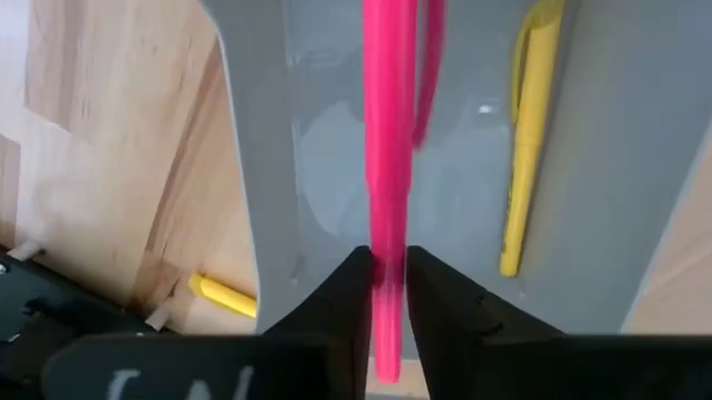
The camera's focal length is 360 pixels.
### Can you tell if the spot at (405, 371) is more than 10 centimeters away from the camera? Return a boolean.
true

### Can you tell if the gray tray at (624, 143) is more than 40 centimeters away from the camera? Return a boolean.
false

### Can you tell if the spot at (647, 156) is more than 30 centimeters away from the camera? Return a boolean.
false

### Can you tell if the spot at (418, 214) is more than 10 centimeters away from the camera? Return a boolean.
true

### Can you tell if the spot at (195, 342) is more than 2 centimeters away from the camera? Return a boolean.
true

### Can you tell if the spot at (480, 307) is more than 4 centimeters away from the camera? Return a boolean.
true

